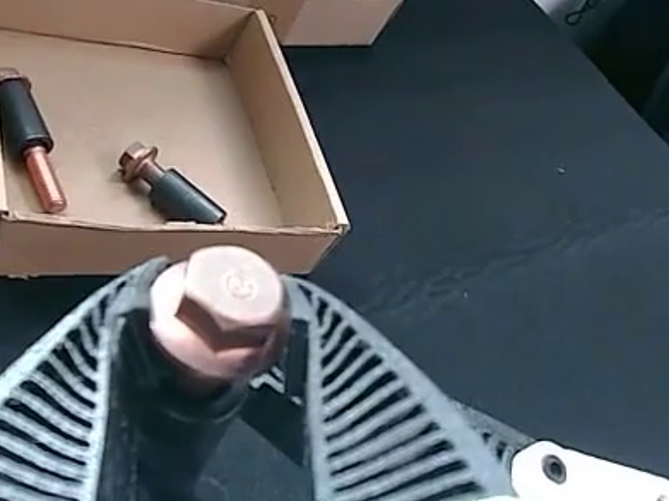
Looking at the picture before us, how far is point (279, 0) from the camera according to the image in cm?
48.6

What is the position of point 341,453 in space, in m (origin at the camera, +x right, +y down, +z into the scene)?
(0.001, 0.024, 0.094)

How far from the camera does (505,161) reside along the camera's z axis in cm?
54.5

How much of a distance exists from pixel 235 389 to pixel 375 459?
0.034 m

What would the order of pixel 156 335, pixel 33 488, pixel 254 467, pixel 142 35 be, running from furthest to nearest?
pixel 142 35 > pixel 254 467 > pixel 156 335 > pixel 33 488

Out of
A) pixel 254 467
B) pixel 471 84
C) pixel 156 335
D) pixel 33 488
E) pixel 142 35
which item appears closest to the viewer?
pixel 33 488

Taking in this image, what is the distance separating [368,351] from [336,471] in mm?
22

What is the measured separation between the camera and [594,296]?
49.4 cm

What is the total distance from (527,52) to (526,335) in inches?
12.06

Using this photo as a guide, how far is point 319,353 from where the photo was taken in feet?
0.362

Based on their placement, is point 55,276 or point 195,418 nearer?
point 195,418

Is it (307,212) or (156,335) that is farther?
(307,212)

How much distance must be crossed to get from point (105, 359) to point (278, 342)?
2.7 cm

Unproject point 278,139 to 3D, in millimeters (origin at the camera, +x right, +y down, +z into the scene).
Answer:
(-31, -62, 427)

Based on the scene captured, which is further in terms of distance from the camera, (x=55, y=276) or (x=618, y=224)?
(x=618, y=224)

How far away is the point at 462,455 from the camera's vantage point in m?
0.092

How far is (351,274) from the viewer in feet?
1.372

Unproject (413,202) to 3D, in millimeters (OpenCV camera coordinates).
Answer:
(48, -29, 475)

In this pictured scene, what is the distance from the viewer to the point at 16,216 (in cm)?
29.7

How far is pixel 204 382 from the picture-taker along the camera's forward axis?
11.6 cm

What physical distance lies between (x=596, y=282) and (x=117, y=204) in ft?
1.002

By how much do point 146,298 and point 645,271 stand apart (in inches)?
18.96

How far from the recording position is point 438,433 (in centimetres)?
9.5
